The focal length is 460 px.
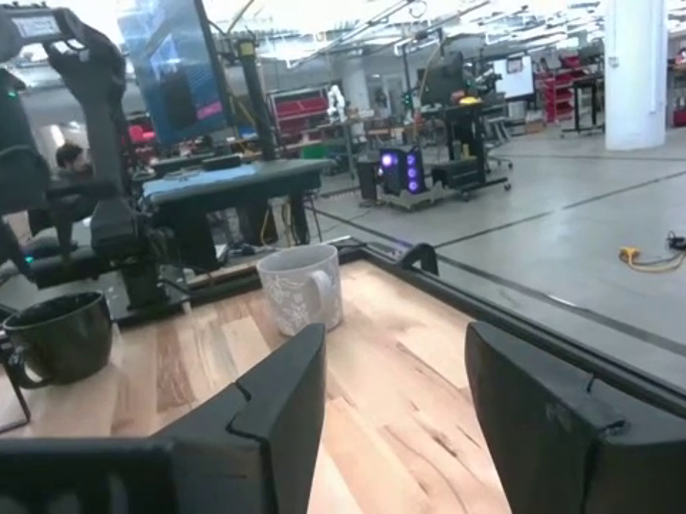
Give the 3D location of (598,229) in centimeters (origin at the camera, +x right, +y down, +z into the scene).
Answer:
(183.7, -20.0, 328.6)

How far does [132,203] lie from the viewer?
699 millimetres

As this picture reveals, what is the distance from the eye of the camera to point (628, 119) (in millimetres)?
4773

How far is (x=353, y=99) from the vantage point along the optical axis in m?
5.382

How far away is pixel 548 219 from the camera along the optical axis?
3687 millimetres

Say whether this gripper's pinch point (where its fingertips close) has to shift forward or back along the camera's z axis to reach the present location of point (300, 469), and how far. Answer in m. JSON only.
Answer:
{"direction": "back", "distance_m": 0.028}

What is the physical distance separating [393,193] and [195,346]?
14.413 feet

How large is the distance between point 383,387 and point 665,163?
5.392 metres

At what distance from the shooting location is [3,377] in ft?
2.014

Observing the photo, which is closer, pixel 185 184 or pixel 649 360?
pixel 185 184

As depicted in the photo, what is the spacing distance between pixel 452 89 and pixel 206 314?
4.544m

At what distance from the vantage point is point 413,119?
483.8cm

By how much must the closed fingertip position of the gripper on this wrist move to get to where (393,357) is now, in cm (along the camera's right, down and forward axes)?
(4.2, 8.8, 38.5)

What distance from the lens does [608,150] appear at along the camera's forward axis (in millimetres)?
5341

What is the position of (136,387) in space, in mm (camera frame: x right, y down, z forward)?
(-234, 149, 527)

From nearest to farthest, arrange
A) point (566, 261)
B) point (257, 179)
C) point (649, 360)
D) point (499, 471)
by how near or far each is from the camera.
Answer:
1. point (499, 471)
2. point (257, 179)
3. point (649, 360)
4. point (566, 261)

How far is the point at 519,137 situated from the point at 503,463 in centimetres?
684.8

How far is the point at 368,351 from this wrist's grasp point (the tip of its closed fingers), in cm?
41.4

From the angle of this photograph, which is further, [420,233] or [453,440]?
[420,233]

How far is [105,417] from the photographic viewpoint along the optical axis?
0.479 meters

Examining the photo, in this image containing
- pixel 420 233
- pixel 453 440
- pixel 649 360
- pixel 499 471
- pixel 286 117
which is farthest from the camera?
pixel 286 117

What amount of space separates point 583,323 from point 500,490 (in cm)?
210.8

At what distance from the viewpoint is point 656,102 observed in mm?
4611

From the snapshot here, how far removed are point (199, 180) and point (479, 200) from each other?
12.486ft

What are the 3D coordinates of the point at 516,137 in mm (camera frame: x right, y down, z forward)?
(2376, -1630, 6282)

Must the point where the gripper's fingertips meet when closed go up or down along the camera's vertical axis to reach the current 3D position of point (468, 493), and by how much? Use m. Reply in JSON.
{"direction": "down", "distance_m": 0.140}

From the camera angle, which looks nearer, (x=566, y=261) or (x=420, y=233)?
(x=566, y=261)
